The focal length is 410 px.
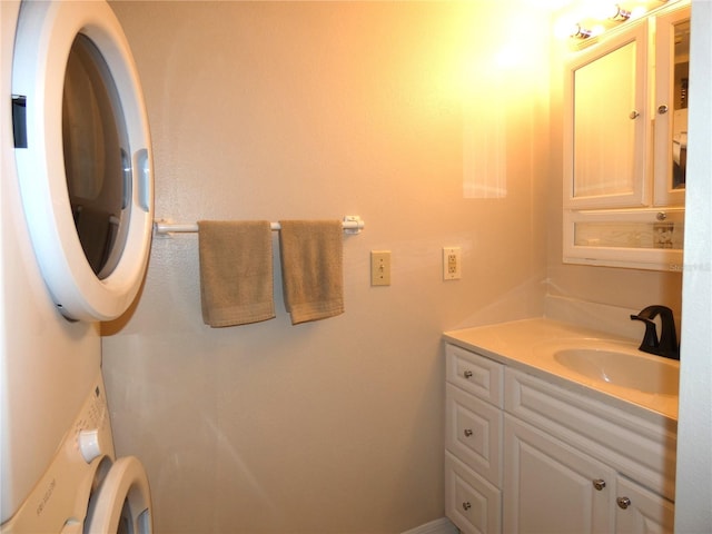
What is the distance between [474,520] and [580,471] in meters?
0.56

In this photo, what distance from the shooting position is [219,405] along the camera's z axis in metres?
1.26

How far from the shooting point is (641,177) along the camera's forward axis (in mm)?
1178

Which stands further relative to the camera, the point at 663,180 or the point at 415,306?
the point at 415,306

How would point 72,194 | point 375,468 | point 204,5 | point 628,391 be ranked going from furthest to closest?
point 375,468 → point 204,5 → point 628,391 → point 72,194

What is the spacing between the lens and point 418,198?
4.89ft

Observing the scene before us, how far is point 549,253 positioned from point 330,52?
1.20m

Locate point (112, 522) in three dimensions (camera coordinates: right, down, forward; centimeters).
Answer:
(-37, 39, 63)

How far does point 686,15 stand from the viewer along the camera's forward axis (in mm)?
1073

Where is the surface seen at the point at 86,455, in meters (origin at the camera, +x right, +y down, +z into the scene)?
(-0.42, 0.29, 0.63)

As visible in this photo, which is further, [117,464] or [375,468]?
[375,468]

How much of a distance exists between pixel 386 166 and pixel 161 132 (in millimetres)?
713

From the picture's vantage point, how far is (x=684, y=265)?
1.37 ft

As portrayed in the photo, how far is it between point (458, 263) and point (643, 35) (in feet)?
2.87

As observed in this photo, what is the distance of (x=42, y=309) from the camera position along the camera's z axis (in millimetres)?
514

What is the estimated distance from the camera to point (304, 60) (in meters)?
1.30

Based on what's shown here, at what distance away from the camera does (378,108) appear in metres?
1.40

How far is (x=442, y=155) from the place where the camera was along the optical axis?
4.97 feet

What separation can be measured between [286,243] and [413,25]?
90 centimetres

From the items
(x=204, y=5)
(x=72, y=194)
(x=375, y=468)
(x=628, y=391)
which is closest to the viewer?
(x=72, y=194)

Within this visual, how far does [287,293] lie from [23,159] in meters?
0.82

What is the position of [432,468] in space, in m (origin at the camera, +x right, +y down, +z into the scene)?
(0.29, 0.78, 1.57)
